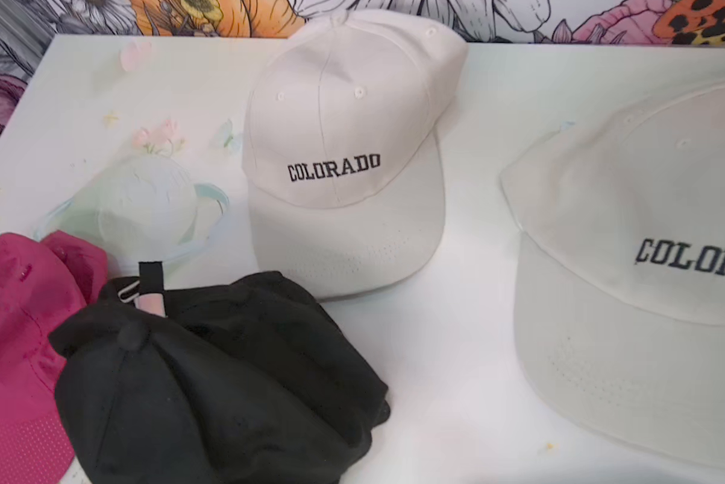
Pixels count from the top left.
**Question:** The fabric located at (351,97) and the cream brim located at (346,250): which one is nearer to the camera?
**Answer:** the fabric

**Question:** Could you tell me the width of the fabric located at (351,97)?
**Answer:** 17.6 centimeters

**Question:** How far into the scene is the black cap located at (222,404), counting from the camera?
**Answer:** 20.9 centimeters

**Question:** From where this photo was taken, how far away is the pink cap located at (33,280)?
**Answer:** 37.0 centimeters

